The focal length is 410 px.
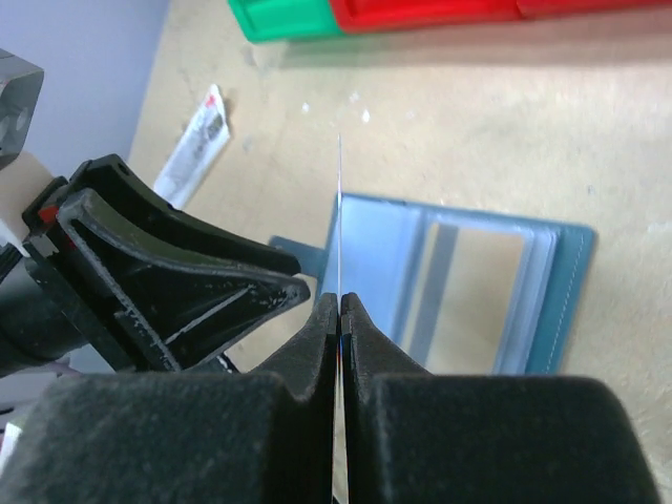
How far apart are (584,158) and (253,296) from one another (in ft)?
0.559

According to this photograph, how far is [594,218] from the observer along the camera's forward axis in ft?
0.575

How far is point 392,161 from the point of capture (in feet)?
0.851

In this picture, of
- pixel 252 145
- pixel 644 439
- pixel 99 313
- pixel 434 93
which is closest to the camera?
pixel 644 439

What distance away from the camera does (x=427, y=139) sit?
242mm

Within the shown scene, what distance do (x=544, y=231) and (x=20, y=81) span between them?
8.97 inches

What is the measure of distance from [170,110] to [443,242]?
17.93 inches

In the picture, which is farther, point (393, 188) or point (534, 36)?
point (393, 188)

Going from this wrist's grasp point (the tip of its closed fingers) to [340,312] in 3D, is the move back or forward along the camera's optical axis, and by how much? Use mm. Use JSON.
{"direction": "back", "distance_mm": 25}

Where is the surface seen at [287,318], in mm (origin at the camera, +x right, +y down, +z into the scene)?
(-43, 47, 316)

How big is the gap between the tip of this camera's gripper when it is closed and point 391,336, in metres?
0.093

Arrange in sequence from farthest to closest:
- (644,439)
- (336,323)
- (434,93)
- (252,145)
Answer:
(252,145) > (434,93) > (644,439) > (336,323)

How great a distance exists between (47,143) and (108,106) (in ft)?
0.331

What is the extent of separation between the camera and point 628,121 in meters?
0.171

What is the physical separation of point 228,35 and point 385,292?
362mm

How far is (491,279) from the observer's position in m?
0.205

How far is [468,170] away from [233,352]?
255 mm

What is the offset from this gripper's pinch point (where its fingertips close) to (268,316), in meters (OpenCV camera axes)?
(-0.040, 0.016, 0.076)

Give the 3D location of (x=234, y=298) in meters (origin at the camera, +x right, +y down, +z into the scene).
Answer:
(-0.055, 0.021, 0.211)

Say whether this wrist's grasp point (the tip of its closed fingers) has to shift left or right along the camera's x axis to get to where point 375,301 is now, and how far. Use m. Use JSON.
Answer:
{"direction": "right", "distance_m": 0.020}

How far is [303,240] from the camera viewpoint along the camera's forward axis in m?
0.312

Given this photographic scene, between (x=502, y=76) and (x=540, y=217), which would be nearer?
(x=540, y=217)

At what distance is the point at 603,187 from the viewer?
0.572 feet

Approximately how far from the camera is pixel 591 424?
32 mm

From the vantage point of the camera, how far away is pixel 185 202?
46.6 cm

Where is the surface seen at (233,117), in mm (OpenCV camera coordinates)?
(-109, -141, 411)

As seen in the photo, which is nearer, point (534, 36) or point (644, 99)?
point (644, 99)
